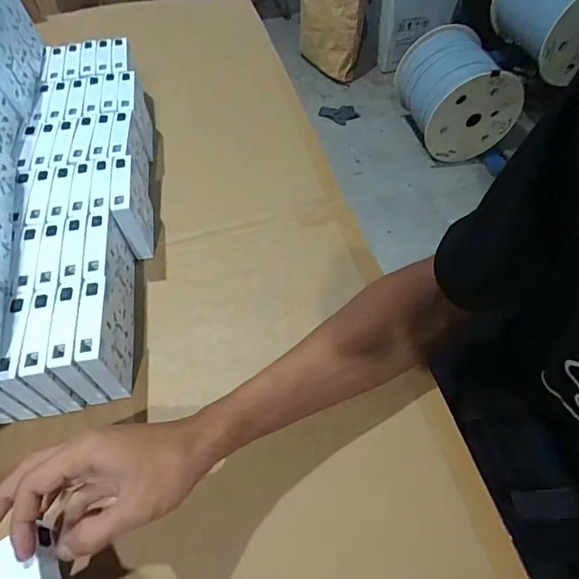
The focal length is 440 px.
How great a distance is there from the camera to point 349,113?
187.5 centimetres

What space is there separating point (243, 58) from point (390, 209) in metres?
0.813

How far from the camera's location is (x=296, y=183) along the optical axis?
59.3 cm

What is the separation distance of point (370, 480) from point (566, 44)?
62.07 inches

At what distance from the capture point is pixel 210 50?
2.880 ft

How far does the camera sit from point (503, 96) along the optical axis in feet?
4.871

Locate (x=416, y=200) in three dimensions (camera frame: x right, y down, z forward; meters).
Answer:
(0.451, -0.319, 1.582)

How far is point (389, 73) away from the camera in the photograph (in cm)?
191.0

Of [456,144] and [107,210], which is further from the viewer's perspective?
[456,144]

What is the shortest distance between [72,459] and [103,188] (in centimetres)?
29.1

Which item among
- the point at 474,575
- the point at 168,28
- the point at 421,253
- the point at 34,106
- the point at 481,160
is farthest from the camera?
the point at 481,160

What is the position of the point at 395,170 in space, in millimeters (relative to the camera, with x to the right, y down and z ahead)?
(394, -445, 1657)

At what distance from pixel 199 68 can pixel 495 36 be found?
1357 millimetres

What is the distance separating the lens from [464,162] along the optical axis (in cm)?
166.5

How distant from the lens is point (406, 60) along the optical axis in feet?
5.390

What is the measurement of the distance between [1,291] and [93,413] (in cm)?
13.8

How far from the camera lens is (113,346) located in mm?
412

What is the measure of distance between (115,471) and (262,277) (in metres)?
0.272

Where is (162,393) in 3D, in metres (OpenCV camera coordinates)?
(-0.125, 0.102, 0.438)

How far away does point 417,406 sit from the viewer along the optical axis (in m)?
0.419

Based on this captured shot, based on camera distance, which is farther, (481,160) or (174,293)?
(481,160)

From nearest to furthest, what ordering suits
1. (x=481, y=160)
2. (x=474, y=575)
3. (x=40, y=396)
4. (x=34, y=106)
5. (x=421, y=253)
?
(x=474, y=575) < (x=40, y=396) < (x=34, y=106) < (x=421, y=253) < (x=481, y=160)

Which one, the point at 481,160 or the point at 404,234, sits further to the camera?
the point at 481,160
